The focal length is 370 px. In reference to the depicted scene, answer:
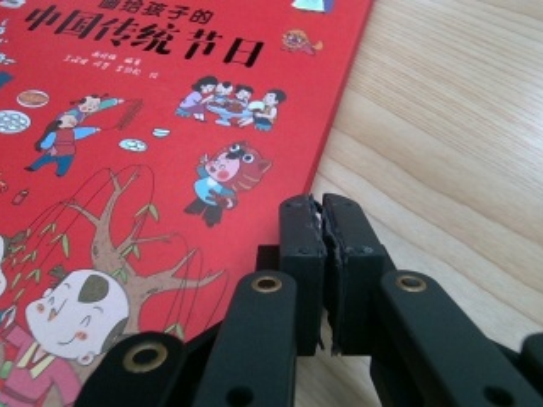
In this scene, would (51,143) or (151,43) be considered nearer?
(51,143)

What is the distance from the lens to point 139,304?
0.099 m

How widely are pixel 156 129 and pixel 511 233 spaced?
0.119 meters

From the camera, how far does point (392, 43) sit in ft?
0.508

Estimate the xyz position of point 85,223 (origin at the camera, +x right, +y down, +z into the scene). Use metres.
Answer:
(-0.055, 0.006, 0.112)

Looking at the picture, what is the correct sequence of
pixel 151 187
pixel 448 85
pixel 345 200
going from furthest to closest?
pixel 448 85 > pixel 151 187 > pixel 345 200

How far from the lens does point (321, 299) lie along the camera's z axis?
0.244ft

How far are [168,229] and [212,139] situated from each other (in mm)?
35

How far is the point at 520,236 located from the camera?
4.26 inches

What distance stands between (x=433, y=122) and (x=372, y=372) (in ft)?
0.310

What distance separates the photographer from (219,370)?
1.94 inches

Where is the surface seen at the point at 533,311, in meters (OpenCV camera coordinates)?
(0.072, 0.030, 0.098)

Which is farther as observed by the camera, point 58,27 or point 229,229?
point 58,27

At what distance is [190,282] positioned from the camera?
0.293 ft

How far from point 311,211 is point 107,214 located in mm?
64

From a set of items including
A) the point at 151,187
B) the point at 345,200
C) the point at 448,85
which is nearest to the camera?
the point at 345,200

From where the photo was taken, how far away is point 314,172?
0.121 meters

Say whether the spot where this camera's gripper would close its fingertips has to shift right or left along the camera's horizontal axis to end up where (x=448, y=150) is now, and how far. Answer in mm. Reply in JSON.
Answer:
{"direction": "right", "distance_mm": 49}

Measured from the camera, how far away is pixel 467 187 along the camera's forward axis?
4.65 inches

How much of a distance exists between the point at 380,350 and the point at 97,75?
0.136 metres

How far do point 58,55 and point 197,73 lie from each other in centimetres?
5.8

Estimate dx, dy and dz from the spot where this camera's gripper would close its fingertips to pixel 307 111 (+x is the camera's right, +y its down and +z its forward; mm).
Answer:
(0, -39, 19)

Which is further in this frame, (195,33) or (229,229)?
(195,33)

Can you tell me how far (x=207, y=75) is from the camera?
0.457 feet

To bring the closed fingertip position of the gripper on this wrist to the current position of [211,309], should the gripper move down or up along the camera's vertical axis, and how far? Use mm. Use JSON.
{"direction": "down", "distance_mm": 18}

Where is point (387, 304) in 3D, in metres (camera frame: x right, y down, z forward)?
(0.020, 0.018, 0.064)

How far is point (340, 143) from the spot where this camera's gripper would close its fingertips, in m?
0.036
